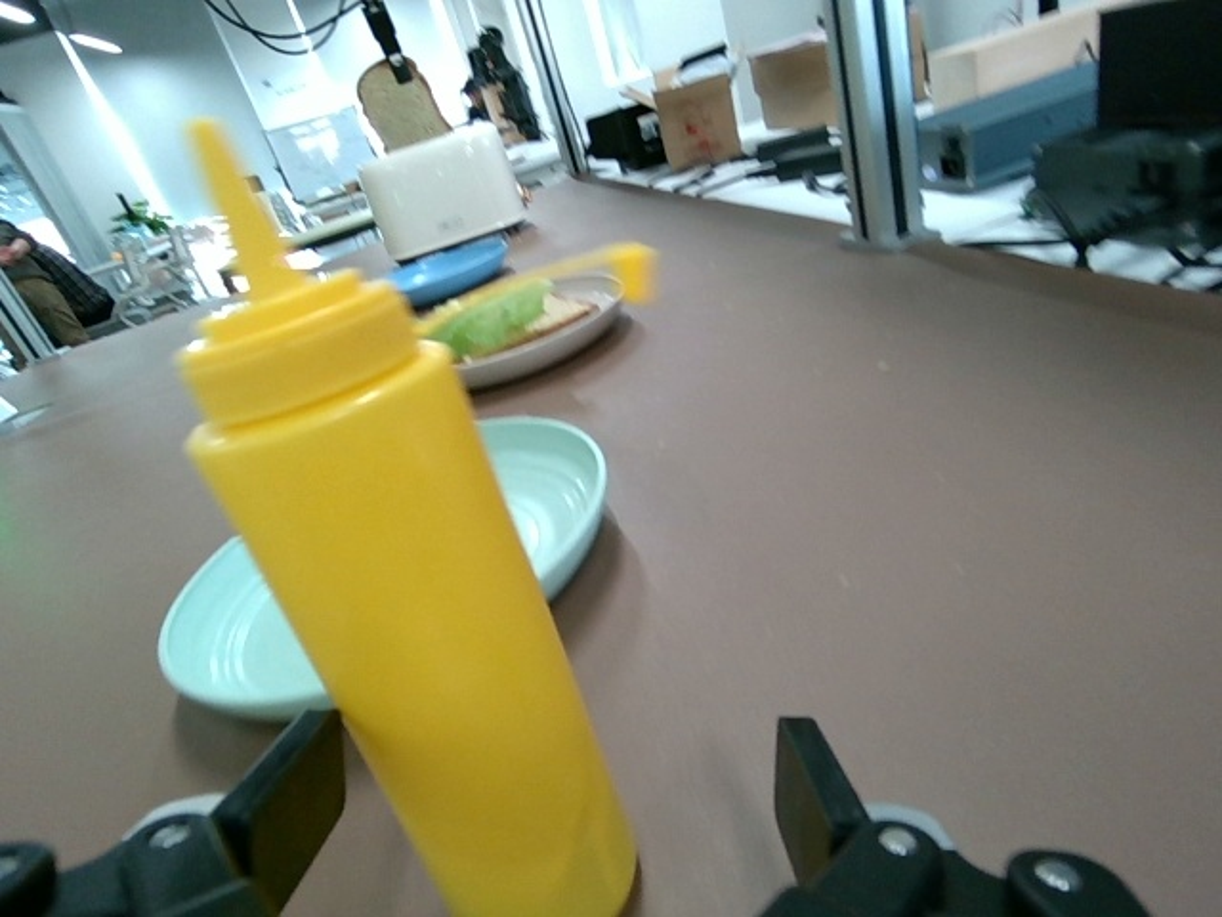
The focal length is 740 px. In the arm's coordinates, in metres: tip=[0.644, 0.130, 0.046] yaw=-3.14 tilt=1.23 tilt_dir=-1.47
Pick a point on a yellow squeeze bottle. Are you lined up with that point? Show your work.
Yellow squeeze bottle: pixel (337, 447)
Spot straight below the gripper: (567, 730)
Offset right in the image ≈ -0.006 m
Offset up in the image ≈ -0.024 m, ignoring height (the point only appears above the landing spot because of the viewpoint)
Image right, in the arm's axes = (cos(yaw), sin(yaw)) = (cos(-3.14), sin(-3.14)) = (-1.000, -0.002)
Image up, in the arm's axes = (-sin(yaw), cos(yaw)) = (0.002, -1.000)
Move = offset right × image right + offset up × image up = -0.006 × (-1.000, -0.002) + (-0.024) × (0.002, -1.000) = (0.006, 0.024) m
Target = tip + move = (0.644, 0.130) + (0.006, 0.024) = (0.650, 0.154) m
Length of the move = √(0.006² + 0.024²) = 0.025 m
Lined up (within 0.02 m)? 0.025 ≥ 0.02, so no
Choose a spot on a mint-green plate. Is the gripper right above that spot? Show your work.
Mint-green plate: pixel (231, 654)
Spot straight below the gripper: (567, 730)
Offset right in the image ≈ -0.160 m
Offset up in the image ≈ 0.113 m
Image right, in the arm's axes = (cos(yaw), sin(yaw)) = (cos(-3.14), sin(-3.14)) = (-1.000, -0.002)
Image up, in the arm's axes = (-sin(yaw), cos(yaw)) = (0.002, -1.000)
Move = offset right × image right + offset up × image up = -0.160 × (-1.000, -0.002) + 0.113 × (0.002, -1.000) = (0.160, -0.113) m
Target = tip + move = (0.644, 0.130) + (0.160, -0.113) = (0.804, 0.017) m
Length of the move = √(0.160² + (-0.113)²) = 0.196 m
Lined up (within 0.02 m)? 0.196 ≥ 0.02, so no
